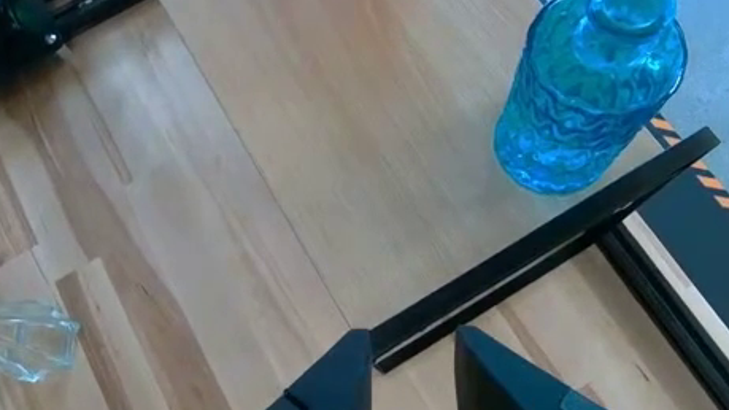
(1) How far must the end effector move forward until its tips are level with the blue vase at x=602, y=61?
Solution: Roughly 109 millimeters
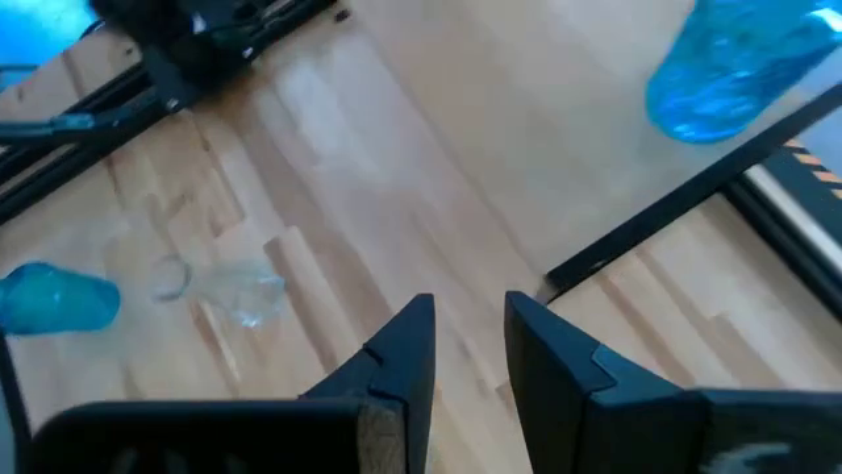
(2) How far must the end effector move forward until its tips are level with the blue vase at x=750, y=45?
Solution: Roughly 111 millimeters
